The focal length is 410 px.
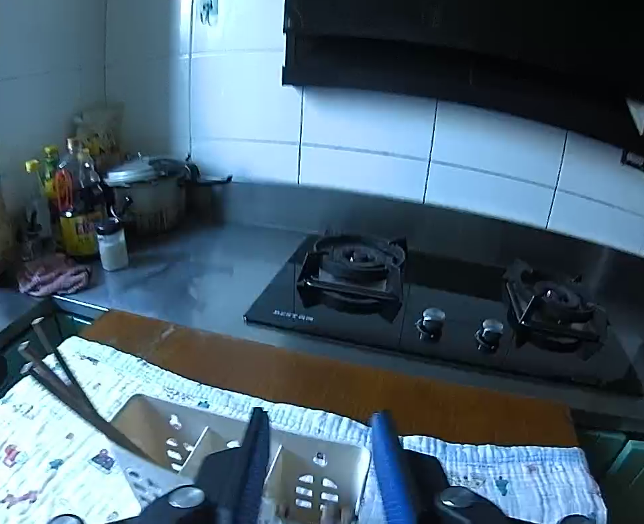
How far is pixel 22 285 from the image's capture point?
73.4cm

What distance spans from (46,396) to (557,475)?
2.230ft

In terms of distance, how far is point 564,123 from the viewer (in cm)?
78.8

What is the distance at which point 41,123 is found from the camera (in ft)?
2.93

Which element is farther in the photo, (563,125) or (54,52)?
(54,52)

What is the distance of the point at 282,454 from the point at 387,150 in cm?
84.5

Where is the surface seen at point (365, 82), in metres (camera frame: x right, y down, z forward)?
(0.100, -0.412, 0.883)

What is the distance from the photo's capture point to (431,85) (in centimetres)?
84.9

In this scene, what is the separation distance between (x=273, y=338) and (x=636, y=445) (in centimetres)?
65.9

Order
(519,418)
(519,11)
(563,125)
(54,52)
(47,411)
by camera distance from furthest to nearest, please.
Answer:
(54,52) → (563,125) → (519,11) → (519,418) → (47,411)

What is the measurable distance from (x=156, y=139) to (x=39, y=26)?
0.52 m

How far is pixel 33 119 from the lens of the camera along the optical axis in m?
0.86

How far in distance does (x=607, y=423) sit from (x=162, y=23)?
139.8cm

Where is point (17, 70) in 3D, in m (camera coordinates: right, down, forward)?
(-0.763, -0.523, 0.759)

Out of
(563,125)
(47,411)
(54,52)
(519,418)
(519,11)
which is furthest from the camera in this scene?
(54,52)

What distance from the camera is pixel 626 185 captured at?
0.84 m

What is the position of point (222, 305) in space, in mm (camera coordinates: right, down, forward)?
(-182, 77, 738)

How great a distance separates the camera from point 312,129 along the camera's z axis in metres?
1.02

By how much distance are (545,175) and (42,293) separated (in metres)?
1.18

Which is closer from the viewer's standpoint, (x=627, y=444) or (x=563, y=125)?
(x=627, y=444)

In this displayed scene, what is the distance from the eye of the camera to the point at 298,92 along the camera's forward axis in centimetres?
99.1

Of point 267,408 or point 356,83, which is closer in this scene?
point 267,408

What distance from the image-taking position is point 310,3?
0.81 metres
